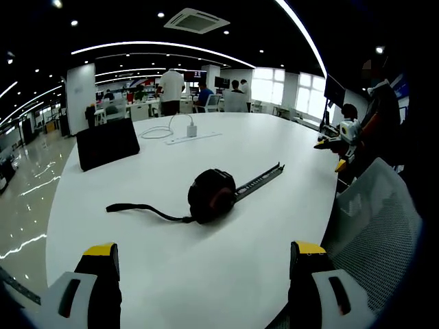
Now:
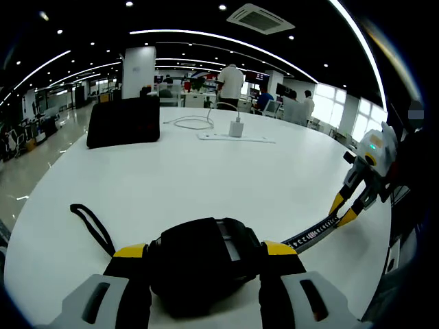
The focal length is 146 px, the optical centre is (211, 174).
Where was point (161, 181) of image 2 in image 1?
[161, 176]
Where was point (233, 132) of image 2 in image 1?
[190, 134]
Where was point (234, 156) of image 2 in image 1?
[198, 150]
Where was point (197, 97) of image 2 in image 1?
[141, 107]
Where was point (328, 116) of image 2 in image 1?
[269, 95]
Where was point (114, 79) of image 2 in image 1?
[57, 105]
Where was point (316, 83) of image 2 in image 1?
[253, 68]
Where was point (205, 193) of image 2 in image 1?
[191, 175]
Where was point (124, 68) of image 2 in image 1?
[67, 91]
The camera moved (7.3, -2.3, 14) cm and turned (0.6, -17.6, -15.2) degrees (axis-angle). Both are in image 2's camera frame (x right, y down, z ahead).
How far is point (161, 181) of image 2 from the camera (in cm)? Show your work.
In image 1: (161, 176)
Lens distortion: small
Without the rotation = (161, 176) rotated by (-0.6, 17.6, 15.2) degrees = (208, 171)
Parallax in x = 208 - 161 = 47 px
Pixels from centre = 208 - 211 = -3 px
Depth = (focal length × move right - pixels from centre × move ahead) / parallax = (146 × 7.3 - (-3) × 14) / 47 = (1065.8 - (-42)) / 47 = 1107.8 / 47 = 23.6 cm
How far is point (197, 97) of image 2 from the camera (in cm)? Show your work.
In image 1: (141, 107)
Lens distortion: too large to triangulate
Estimated depth ≈ 299.8 cm
